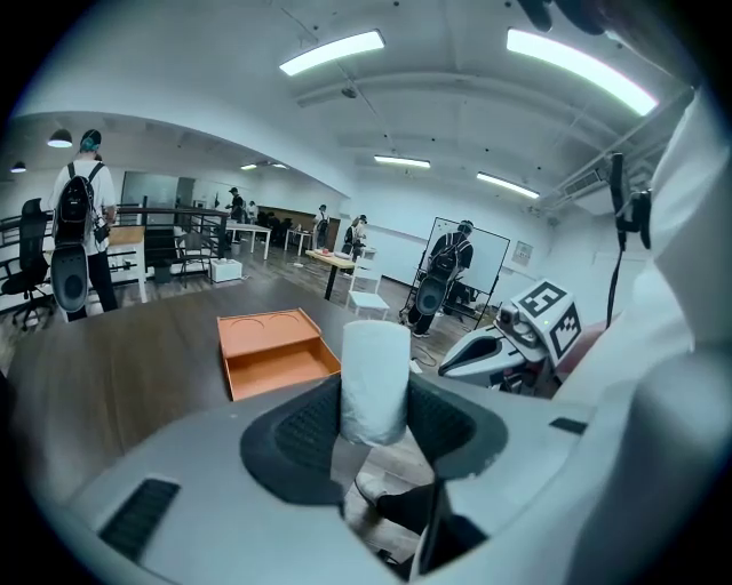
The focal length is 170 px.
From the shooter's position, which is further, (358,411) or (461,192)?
(461,192)

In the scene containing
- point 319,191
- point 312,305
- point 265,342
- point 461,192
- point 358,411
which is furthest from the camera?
point 319,191

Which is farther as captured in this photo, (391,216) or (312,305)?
(391,216)

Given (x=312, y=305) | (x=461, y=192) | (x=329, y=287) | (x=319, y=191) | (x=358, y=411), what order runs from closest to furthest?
(x=358, y=411)
(x=312, y=305)
(x=329, y=287)
(x=461, y=192)
(x=319, y=191)

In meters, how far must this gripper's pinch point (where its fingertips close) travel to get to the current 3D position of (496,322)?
0.216

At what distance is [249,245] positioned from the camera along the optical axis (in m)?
4.555

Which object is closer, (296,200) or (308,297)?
(308,297)

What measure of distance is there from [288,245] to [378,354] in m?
6.120

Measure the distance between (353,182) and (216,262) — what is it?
14.148 ft

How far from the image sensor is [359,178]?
4805 millimetres

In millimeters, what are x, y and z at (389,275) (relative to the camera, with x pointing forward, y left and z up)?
(5008, -602, 521)

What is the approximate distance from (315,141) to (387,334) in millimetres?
4661

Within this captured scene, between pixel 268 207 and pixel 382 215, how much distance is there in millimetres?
4072

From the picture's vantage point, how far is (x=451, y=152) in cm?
289.3

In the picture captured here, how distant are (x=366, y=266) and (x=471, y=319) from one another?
10.490 ft

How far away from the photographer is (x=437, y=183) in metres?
4.057

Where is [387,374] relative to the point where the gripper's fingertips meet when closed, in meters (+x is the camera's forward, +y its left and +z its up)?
(-0.009, -0.003, 0.003)

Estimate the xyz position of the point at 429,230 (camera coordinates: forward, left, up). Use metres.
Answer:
(4.379, -1.636, 1.721)

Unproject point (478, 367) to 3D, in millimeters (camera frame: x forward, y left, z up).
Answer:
(184, -136, -91)

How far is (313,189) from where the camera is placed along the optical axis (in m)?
4.873

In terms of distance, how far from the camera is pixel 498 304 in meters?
4.056

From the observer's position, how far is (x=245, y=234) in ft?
15.159

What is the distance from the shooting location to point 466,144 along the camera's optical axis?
2.488 m

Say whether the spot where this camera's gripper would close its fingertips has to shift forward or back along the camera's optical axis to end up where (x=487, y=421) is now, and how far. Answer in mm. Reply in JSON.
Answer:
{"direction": "back", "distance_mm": 58}

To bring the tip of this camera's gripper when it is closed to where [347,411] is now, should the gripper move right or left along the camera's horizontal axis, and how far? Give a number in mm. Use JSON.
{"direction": "left", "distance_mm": 22}

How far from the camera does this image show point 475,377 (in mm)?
181

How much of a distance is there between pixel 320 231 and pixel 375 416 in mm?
5141
